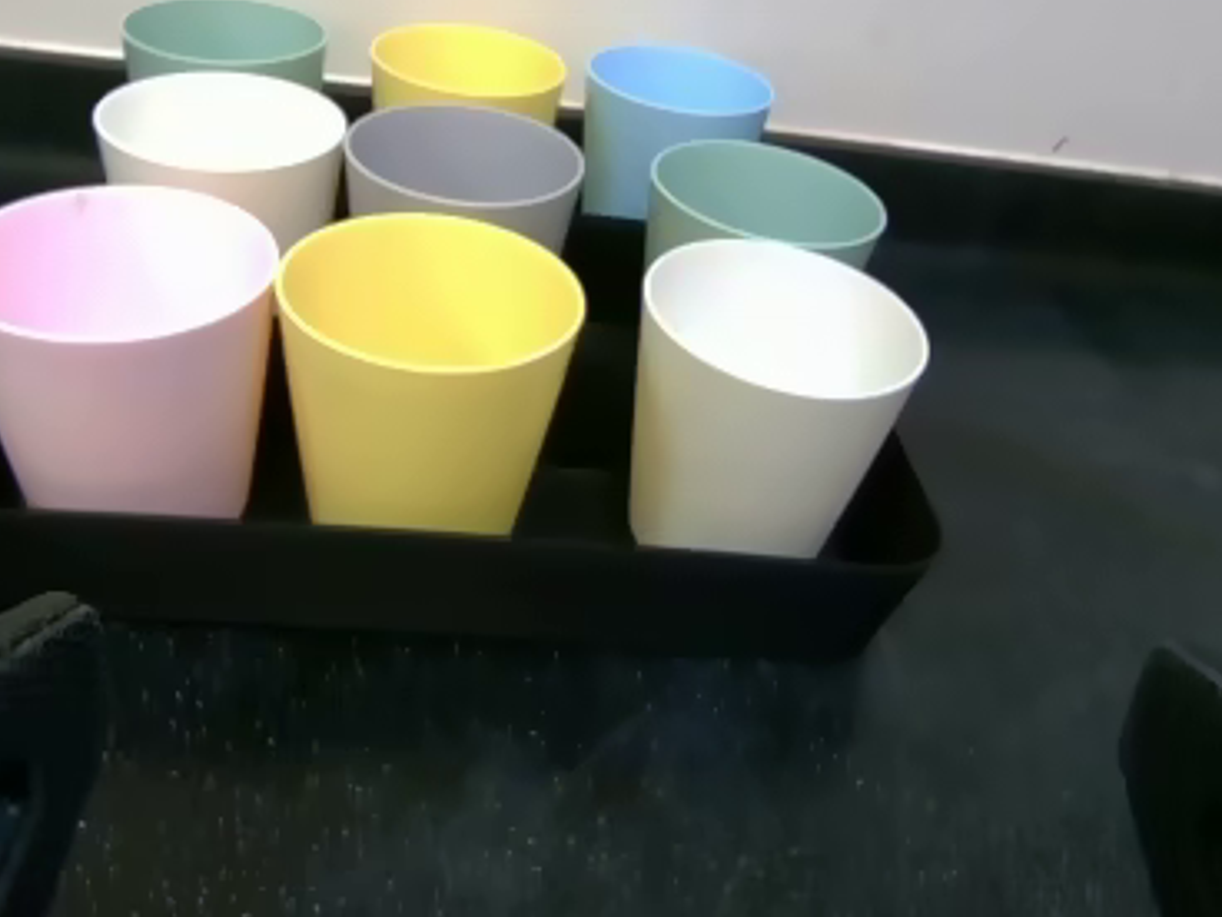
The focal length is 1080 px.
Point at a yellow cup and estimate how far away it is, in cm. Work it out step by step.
Position in the image: (433, 304)
Opposite edges: (415, 525), (435, 217)
Span in pixels = √((435 - 415)² + (525 - 217)²) = 309 px
Actual span ≈ 8.3 cm
Depth = focal length · actual span / span in pixels = 1080 · 8.3 / 309 = 29.0 cm
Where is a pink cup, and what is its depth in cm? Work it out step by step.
Position in the image: (107, 280)
Opposite edges: (95, 510), (111, 189)
Span in pixels = √((111 - 95)² + (510 - 189)²) = 321 px
Actual span ≈ 8.1 cm
Depth = focal length · actual span / span in pixels = 1080 · 8.1 / 321 = 27.3 cm
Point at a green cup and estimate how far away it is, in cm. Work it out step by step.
Position in the image: (197, 24)
Opposite edges: (123, 35), (322, 46)
Span in pixels = √((322 - 123)² + (46 - 35)²) = 199 px
Actual span ≈ 7.6 cm
Depth = focal length · actual span / span in pixels = 1080 · 7.6 / 199 = 41.2 cm
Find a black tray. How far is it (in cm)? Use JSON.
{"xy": [559, 583], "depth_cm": 26.9}
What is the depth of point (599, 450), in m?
0.343
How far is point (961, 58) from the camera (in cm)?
47.4
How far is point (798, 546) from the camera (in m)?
0.284
